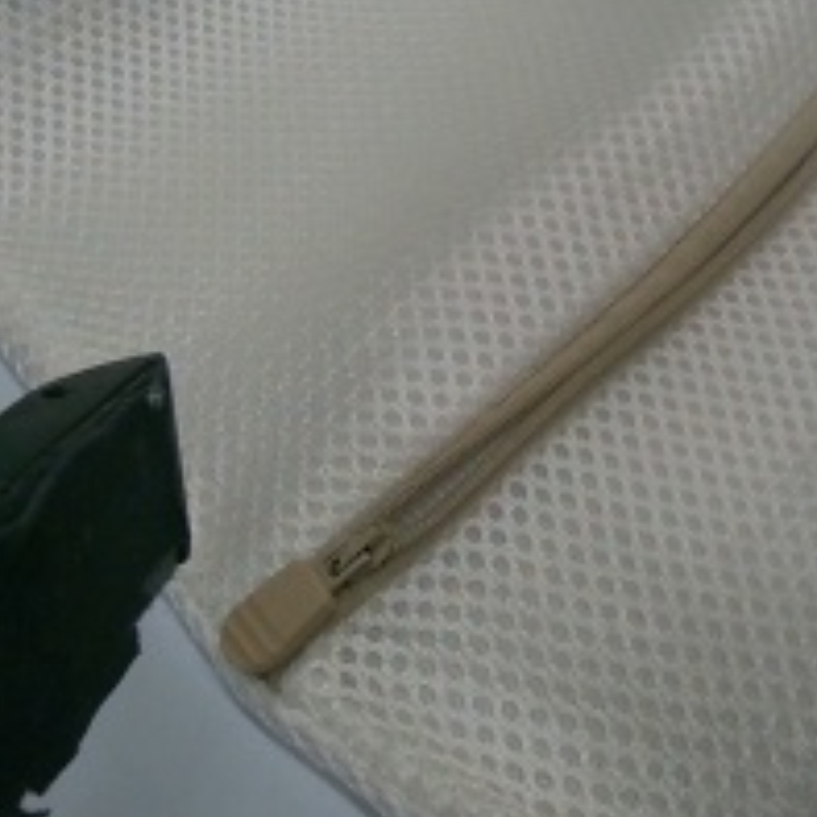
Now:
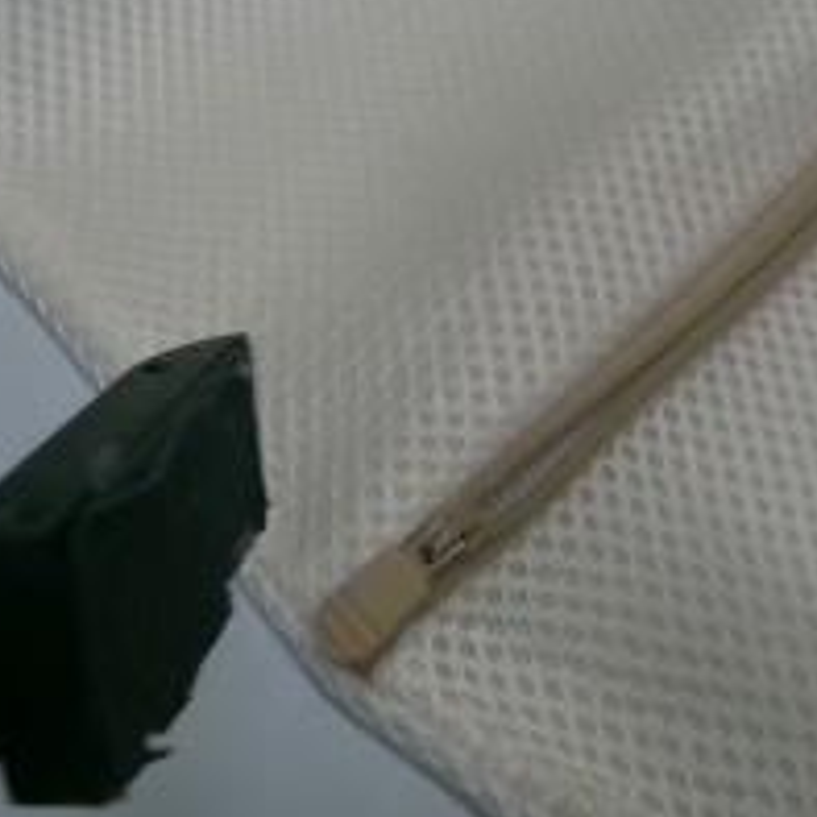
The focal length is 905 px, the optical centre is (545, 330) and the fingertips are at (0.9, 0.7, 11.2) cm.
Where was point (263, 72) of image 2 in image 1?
[221, 131]
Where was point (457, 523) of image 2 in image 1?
[362, 537]
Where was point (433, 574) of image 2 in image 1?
[338, 586]
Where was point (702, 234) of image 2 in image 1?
[618, 260]
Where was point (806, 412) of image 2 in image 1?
[719, 426]
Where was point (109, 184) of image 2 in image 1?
[74, 238]
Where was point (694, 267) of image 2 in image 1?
[610, 292]
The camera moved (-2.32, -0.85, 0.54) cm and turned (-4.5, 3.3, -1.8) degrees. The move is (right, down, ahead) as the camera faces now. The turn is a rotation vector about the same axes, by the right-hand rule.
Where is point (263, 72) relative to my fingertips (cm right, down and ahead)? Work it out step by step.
Match in image 1: (221, 131)
Lens distortion: small
Without the rotation = (221, 131) rotated by (4.5, -3.3, 1.8) degrees = (161, 38)
Parallax in x = 161 - 263 = -102 px
Pixels from centre = 161 - 545 = -384 px
Depth = (focal length × move right - pixels from centre × move ahead) / parallax = (905 × (-2.32) - (-384) × 0.54) / (-102) = (-2099.6 - (-207.36)) / (-102) = -1892.24 / (-102) = 18.6 cm
Right of the camera = (x - centre x) × depth / focal length = (263 - 545) × 18.6 / 905 = -5.8 cm
Down from the camera = (y - centre y) × depth / focal length = (72 - 330) × 18.6 / 905 = -5.3 cm
From the fingertips = (right, down, depth) - fingertips = (-5.8, -5.3, 18.6) - (0.9, 0.7, 11.2) = (-6.7, -6.0, 7.4) cm
If I closed now, would that point be between the fingertips? no
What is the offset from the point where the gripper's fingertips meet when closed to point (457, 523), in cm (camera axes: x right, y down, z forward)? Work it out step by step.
Match in image 1: (362, 537)
Lens distortion: small
Without the rotation = (362, 537) rotated by (4.5, -3.3, 1.8) degrees = (305, 459)
Parallax in x = 305 - 457 = -152 px
Pixels from centre = 305 - 545 = -240 px
Depth = (focal length × move right - pixels from centre × move ahead) / parallax = (905 × (-2.32) - (-240) × 0.54) / (-152) = (-2099.6 - (-129.6)) / (-152) = -1970 / (-152) = 13.0 cm
Right of the camera = (x - centre x) × depth / focal length = (457 - 545) × 13.0 / 905 = -1.3 cm
Down from the camera = (y - centre y) × depth / focal length = (523 - 330) × 13.0 / 905 = 2.8 cm
From the fingertips = (right, down, depth) - fingertips = (-1.3, 2.8, 13.0) - (0.9, 0.7, 11.2) = (-2.2, 2.1, 1.8) cm
If I closed now, would that point be between the fingertips? no
